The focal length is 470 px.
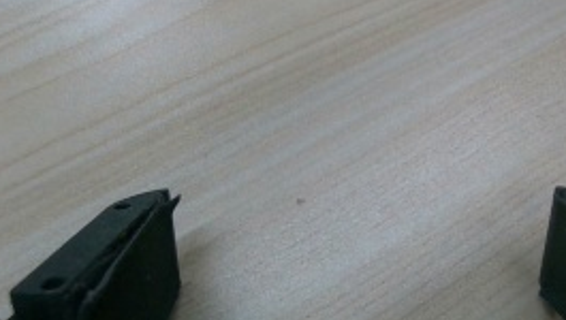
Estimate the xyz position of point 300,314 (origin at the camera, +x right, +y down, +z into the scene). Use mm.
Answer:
(4, 33, 98)

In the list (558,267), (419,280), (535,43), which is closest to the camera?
(558,267)

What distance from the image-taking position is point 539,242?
0.333ft

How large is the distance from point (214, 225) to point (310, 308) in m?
0.03

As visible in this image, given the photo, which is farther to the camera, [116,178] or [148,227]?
[116,178]

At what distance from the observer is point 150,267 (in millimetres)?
80

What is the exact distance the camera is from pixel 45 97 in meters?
0.13

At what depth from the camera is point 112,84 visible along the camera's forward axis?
131mm

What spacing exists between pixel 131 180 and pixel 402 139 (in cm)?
6.8

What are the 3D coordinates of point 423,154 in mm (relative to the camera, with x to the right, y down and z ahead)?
(35, -1, 114)

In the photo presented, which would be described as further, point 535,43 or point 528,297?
point 535,43

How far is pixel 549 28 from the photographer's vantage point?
0.424 ft

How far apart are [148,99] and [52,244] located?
4.3 cm

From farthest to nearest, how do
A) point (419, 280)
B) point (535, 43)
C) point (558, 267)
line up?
point (535, 43), point (419, 280), point (558, 267)

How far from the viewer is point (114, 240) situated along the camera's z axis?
7.3 cm

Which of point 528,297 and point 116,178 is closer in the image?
point 528,297

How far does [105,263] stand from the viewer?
6.9 centimetres

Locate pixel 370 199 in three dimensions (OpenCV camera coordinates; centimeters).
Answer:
(2.1, 1.0, 11.0)

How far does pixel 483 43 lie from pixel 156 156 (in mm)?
94

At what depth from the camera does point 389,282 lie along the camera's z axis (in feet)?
0.33

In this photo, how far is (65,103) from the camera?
0.13 m

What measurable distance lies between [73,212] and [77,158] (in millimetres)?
14

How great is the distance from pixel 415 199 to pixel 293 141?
3.4 cm
